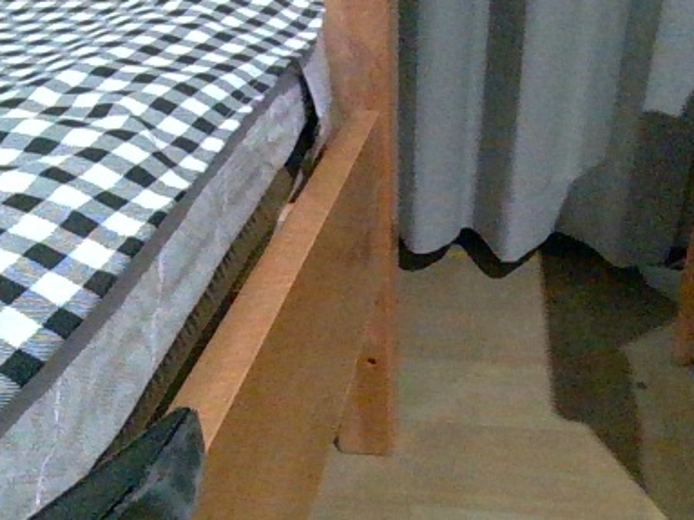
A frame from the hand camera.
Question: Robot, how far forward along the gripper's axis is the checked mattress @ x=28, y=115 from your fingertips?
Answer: 21.6 centimeters.

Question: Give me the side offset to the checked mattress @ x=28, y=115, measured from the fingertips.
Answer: 17.2 centimeters left.

